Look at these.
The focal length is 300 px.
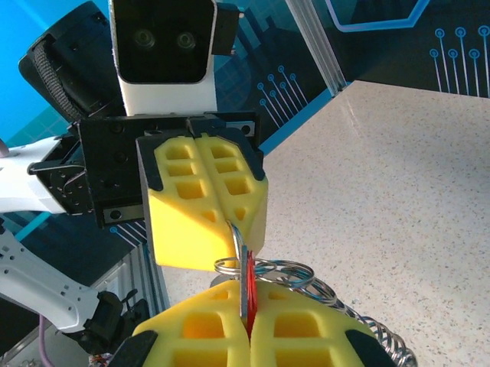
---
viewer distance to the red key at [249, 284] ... 7.6 centimetres
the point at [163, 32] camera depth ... 12.9 centimetres
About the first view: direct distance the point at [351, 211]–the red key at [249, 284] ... 48.2 centimetres
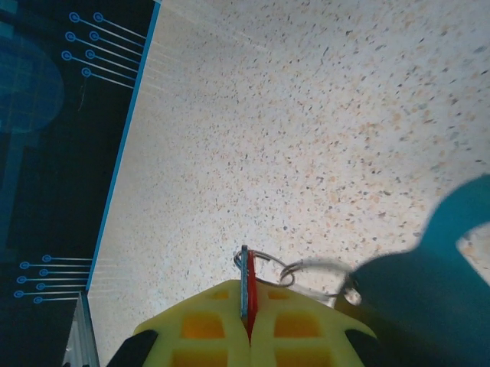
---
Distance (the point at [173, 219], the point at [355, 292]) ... 25.2 centimetres
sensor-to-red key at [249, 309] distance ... 7.1 centimetres
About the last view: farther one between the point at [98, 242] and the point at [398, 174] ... The point at [98, 242]
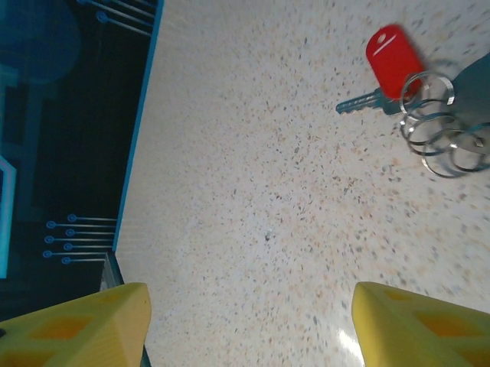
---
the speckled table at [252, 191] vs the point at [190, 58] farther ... The point at [190, 58]
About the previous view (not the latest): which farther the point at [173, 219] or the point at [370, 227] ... The point at [173, 219]
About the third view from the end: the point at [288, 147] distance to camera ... 77.2 centimetres
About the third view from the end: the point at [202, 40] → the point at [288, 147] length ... 64.8 centimetres
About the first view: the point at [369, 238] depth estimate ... 46.8 centimetres
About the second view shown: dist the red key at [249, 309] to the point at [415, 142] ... 12.5 centimetres
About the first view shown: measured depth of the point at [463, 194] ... 43.1 centimetres
